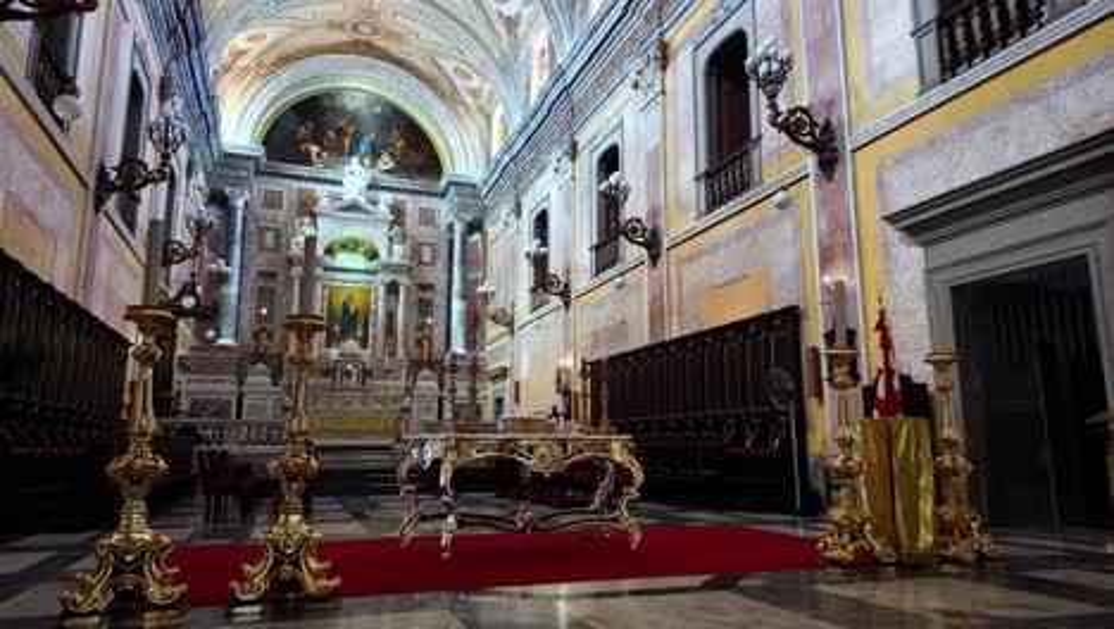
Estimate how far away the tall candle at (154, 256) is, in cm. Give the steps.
Edge pixels: (157, 219), (150, 304)
Actual span: about 32.1 cm
Span in the image = sqrt((157 - 150)^2 + (304 - 219)^2) = 85 px
Focal length: about 770 px
Distance from the camera = focal length * actual span / span in the image = 770 * 32.1 / 85 = 290.8 cm
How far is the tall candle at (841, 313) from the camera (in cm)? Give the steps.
Edge pixels: (838, 280), (842, 347)
Actual span: about 35.5 cm
Span in the image = sqrt((842 - 838)^2 + (347 - 280)^2) = 67 px
Distance from the camera = focal length * actual span / span in the image = 770 * 35.5 / 67 = 408.0 cm
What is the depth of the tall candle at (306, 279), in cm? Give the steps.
Edge pixels: (308, 235), (306, 314)
Actual span: about 30.8 cm
Span in the image = sqrt((308 - 306)^2 + (314 - 235)^2) = 79 px
Distance from the camera = focal length * actual span / span in the image = 770 * 30.8 / 79 = 300.2 cm
